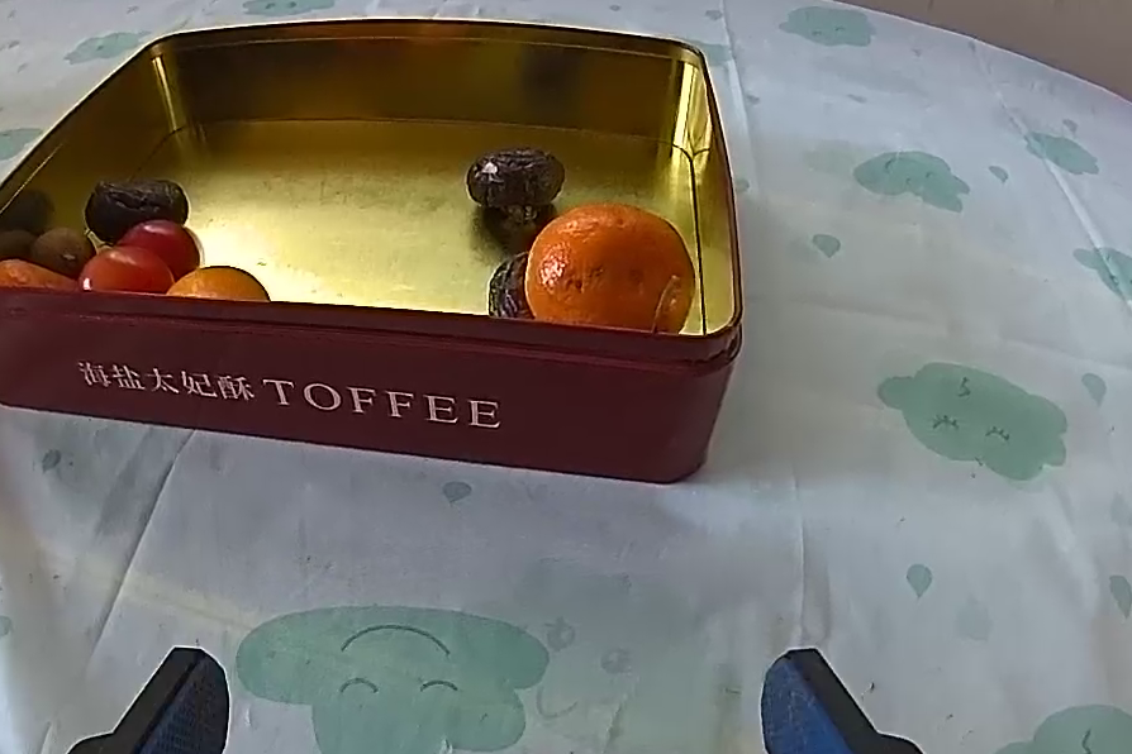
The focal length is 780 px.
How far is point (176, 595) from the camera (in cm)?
18.3
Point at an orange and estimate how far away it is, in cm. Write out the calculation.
Position in the image: (600, 266)
Edge pixels: (529, 257), (694, 273)
Apparent size = sqrt((694 - 529)^2 + (273 - 257)^2) = 166 px
Real size: about 4.1 cm
Distance from the camera = focal length * real size / apparent size = 780 * 4.1 / 166 = 19.3 cm
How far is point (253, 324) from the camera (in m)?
0.18
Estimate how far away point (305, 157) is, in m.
0.31
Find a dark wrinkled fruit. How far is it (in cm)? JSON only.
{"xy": [122, 204], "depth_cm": 24.3}
